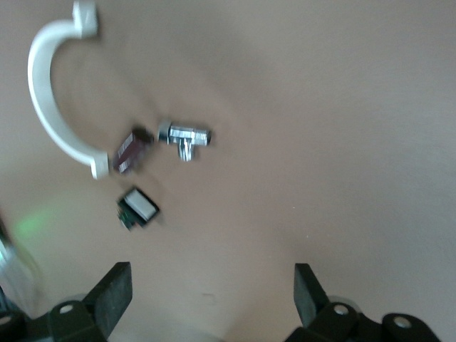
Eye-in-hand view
- Would pulling the dark brown block at (129,151) toward the white curved clip at (42,93) mean dragging it to the left in the image?
- yes
- Measuring x from the photo's centre, increasing to the left, is the white curved clip at (42,93)'s horizontal error positive or negative?
- positive
- With the gripper at the image centre, which of its sides is less likely to bump the dark brown block at (129,151), left or right?
- right
